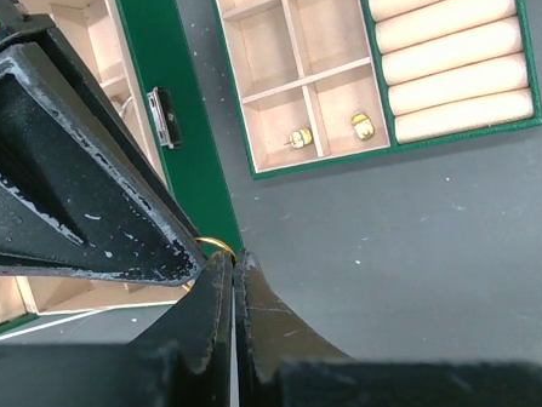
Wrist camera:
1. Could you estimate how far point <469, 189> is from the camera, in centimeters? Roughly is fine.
About 26 centimeters.
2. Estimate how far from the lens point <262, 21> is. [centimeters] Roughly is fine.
Estimated at 29 centimeters.
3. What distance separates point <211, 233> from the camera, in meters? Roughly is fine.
It's roughly 0.31 meters from the lens.
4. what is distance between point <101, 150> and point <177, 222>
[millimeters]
Straight line: 33 millimeters.
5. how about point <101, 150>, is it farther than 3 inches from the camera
Yep
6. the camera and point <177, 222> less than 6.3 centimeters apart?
Nope
